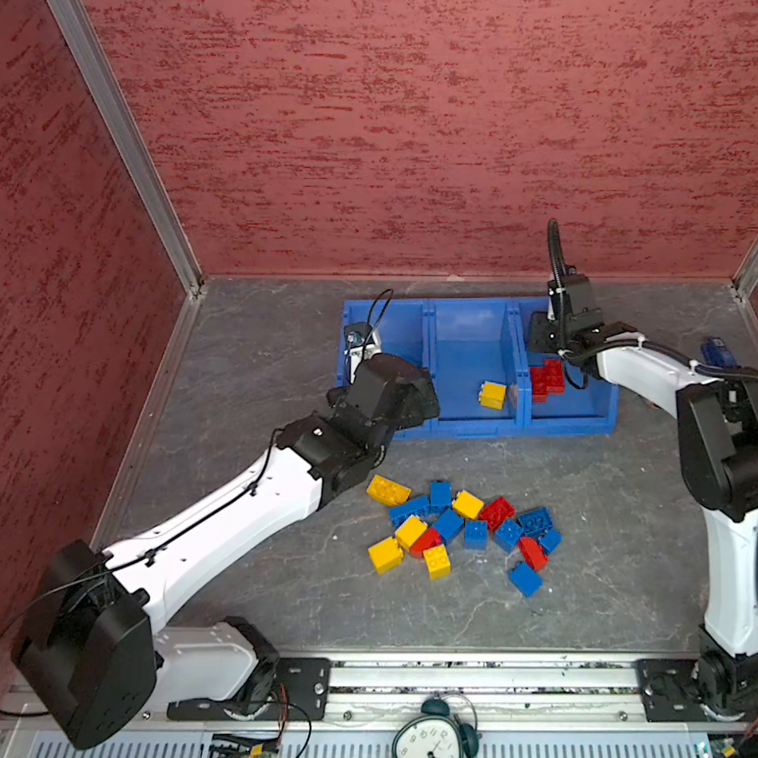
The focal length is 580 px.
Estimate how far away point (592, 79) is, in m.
0.920
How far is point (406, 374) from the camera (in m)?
0.631
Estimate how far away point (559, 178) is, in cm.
107.3
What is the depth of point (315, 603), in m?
0.831
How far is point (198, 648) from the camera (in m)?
0.559
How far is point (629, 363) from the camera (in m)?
0.710
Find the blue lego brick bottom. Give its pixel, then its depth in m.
(522, 575), 0.856 m
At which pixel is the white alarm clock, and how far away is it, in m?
(435, 736), 0.693 m
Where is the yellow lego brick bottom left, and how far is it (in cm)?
(385, 555), 85.2 cm
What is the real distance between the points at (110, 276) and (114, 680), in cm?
74.6
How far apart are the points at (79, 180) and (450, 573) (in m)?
0.823
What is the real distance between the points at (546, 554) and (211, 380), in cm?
67.5
